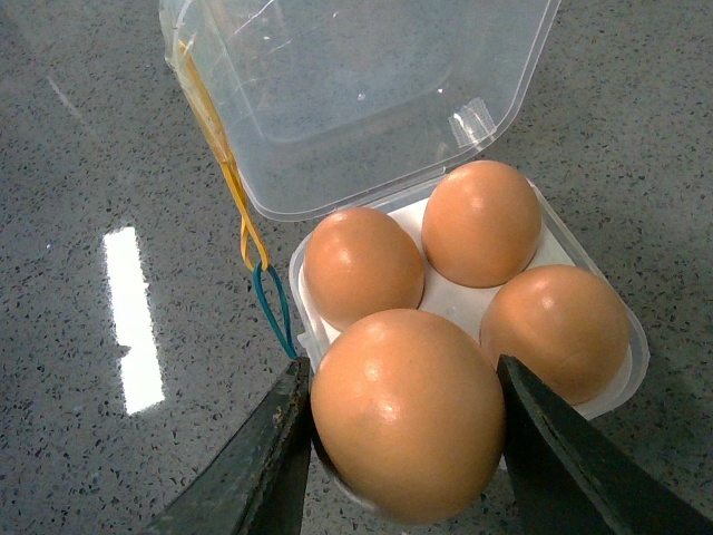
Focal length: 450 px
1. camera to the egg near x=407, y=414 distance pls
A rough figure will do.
76 mm.
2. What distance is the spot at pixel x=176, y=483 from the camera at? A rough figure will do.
168 mm.
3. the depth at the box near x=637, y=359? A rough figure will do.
130 mm.
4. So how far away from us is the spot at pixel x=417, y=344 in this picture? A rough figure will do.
83 mm.
